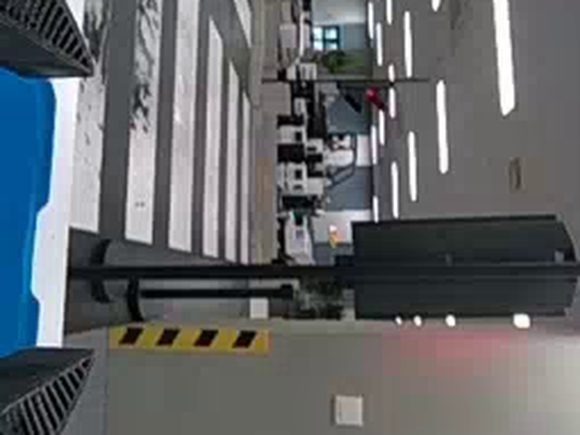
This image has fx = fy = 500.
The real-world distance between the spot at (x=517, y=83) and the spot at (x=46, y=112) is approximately 4.63 meters.
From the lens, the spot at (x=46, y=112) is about 0.45 meters away.
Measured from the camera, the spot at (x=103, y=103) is 2.37 meters away.
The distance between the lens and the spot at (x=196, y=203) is 4.09 meters.
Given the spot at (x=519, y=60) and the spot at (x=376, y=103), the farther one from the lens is the spot at (x=376, y=103).
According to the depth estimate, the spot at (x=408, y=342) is 2.30 meters from the camera.
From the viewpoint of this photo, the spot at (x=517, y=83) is 4.37 meters away.
